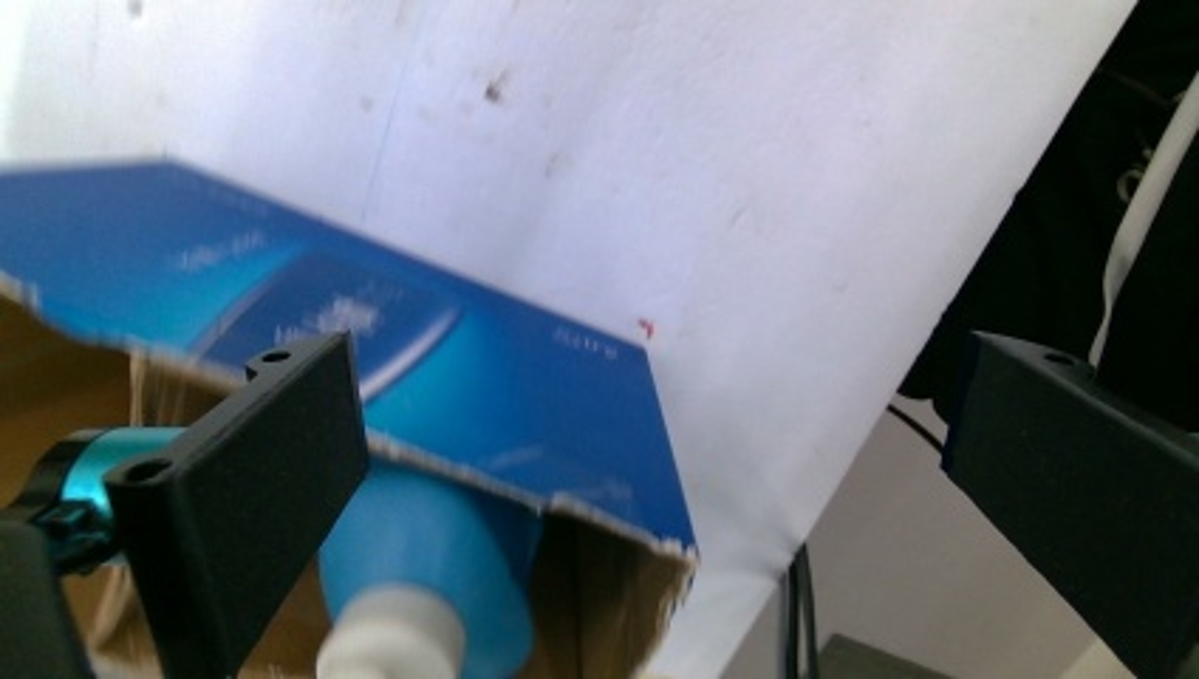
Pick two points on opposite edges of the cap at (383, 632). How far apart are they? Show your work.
Physical size ≈ 3.0 cm
Edges: (332, 632), (462, 632)
Size in the image = 462 - 332 = 130 px
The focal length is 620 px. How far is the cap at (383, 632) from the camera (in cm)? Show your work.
Depth = focal length · physical size / size in the image = 620 · 3.0 / 130 = 14.3 cm
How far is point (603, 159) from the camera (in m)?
0.293
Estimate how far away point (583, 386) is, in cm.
24.3
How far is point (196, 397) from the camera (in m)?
0.172
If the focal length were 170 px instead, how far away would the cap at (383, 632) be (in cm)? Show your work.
Depth = focal length · physical size / size in the image = 170 · 3.0 / 130 = 3.9 cm
